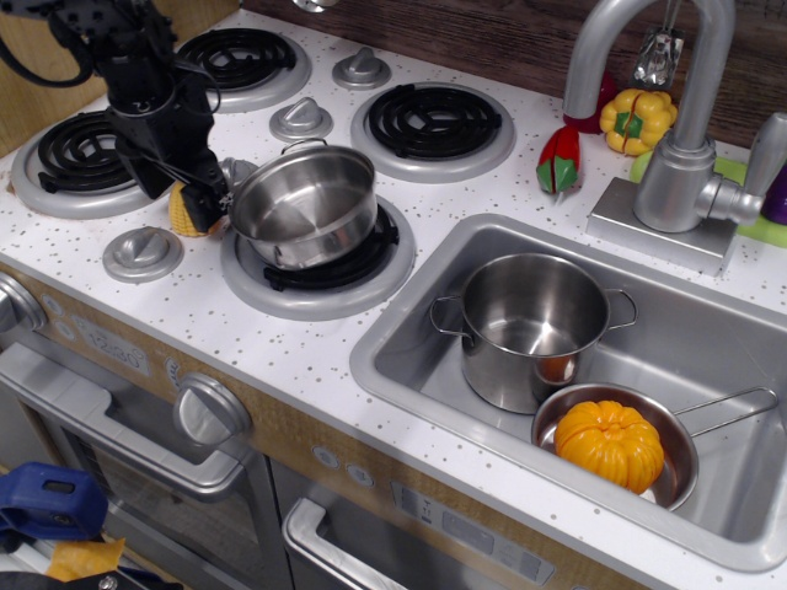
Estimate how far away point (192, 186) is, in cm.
48.0
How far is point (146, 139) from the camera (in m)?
0.46
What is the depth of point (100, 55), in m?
0.41
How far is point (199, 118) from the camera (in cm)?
47.6
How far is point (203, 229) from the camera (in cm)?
51.1
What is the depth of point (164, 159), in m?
0.47
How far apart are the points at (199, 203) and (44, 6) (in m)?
0.16
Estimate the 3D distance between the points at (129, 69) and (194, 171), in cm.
7.6
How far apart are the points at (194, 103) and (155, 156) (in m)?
0.04
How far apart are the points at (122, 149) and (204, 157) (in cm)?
6.7
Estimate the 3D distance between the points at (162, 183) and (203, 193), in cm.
7.8
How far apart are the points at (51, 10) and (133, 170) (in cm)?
16.8
